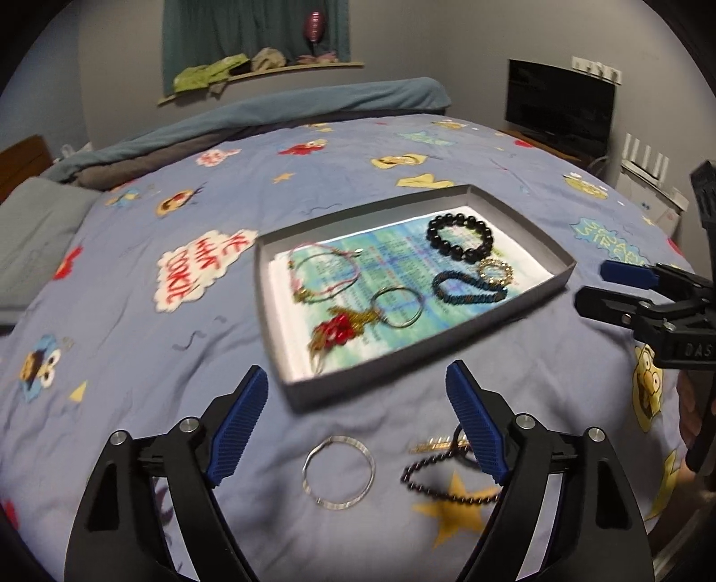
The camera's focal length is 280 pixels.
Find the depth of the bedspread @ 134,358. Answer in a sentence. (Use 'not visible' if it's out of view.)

It's about 0.202 m away.

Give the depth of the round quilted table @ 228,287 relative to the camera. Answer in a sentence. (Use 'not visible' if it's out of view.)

not visible

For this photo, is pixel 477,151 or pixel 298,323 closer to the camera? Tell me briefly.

Closer: pixel 298,323

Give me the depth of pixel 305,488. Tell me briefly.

0.143 m from the camera.

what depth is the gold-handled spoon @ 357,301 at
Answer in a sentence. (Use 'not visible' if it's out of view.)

not visible

